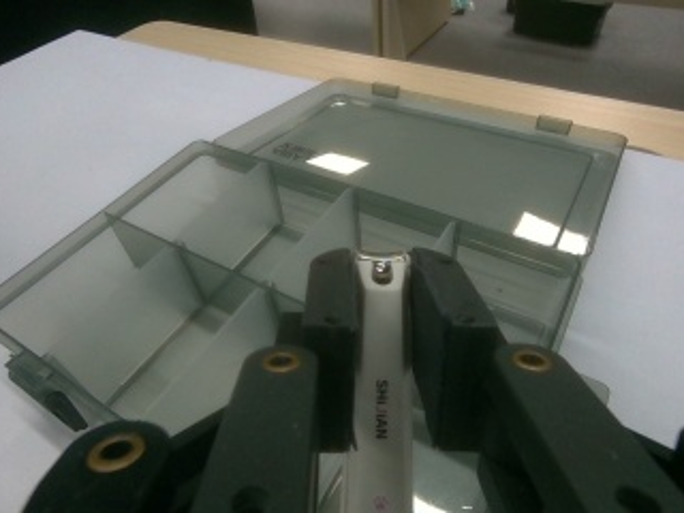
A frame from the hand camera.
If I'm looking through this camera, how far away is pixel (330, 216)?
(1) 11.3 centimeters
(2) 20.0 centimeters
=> (2) 20.0 centimeters
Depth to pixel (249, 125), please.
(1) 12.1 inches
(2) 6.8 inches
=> (1) 12.1 inches
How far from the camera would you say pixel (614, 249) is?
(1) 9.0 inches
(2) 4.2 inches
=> (1) 9.0 inches
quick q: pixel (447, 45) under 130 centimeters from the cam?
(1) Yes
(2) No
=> (2) No
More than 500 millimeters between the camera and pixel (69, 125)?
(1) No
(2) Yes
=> (1) No
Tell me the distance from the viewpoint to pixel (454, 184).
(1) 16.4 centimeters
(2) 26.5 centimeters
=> (2) 26.5 centimeters
